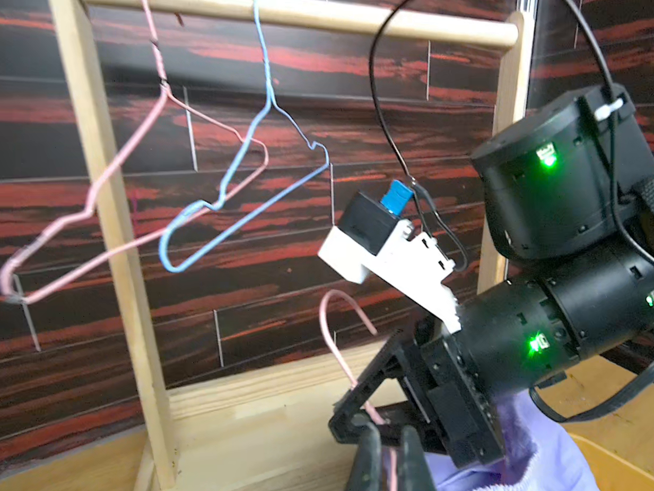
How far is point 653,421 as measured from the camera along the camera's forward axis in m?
0.512

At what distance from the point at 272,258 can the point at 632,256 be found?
0.572 m

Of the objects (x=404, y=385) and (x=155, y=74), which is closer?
(x=404, y=385)

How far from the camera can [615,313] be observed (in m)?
0.149

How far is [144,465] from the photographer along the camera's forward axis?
494 millimetres

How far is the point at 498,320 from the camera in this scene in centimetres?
17.7

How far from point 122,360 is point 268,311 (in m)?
0.228

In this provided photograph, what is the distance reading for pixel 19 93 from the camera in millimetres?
477

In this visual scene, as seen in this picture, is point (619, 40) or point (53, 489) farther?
point (619, 40)

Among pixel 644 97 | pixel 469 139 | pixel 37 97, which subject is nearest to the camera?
pixel 37 97

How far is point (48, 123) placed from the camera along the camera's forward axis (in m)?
0.494

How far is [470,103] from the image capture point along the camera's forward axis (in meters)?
0.771

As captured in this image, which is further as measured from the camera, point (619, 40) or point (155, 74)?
point (619, 40)

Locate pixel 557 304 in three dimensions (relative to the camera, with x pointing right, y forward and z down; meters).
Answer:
(0.114, 0.161, 0.027)

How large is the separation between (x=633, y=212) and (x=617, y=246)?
0.056ft

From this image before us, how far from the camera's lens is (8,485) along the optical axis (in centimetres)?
55.2

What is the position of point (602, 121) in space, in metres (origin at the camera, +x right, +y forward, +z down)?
(0.124, 0.143, -0.052)

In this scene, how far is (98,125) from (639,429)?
0.815 meters

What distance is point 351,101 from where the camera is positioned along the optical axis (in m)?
0.652

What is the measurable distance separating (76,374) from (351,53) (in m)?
0.638

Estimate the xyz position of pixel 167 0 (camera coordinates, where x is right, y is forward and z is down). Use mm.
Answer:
(-146, 363, -216)

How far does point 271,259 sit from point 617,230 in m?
0.567

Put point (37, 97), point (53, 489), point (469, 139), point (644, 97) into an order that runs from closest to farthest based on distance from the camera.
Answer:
point (37, 97)
point (53, 489)
point (644, 97)
point (469, 139)
